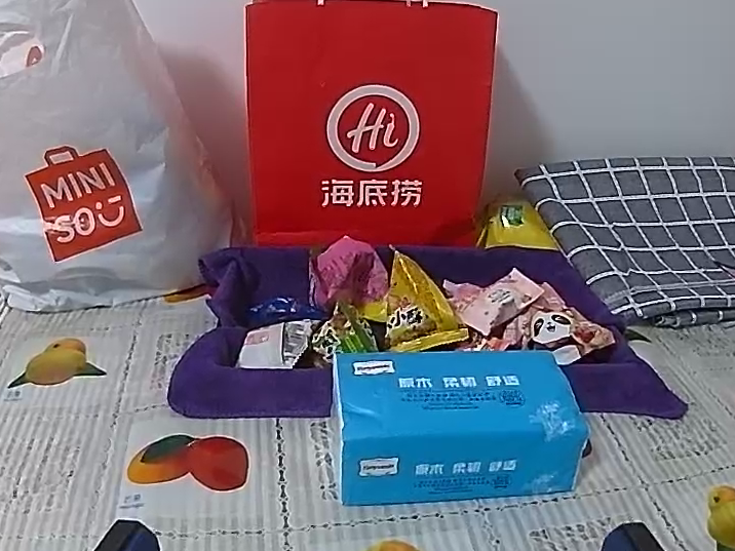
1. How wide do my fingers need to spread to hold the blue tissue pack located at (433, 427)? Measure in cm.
9.7
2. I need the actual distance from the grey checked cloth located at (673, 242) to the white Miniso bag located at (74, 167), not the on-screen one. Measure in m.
0.624
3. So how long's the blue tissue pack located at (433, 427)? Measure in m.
0.155
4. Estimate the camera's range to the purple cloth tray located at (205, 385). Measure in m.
0.438
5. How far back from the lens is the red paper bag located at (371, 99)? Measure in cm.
53.3
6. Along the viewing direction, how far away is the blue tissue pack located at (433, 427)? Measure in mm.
367
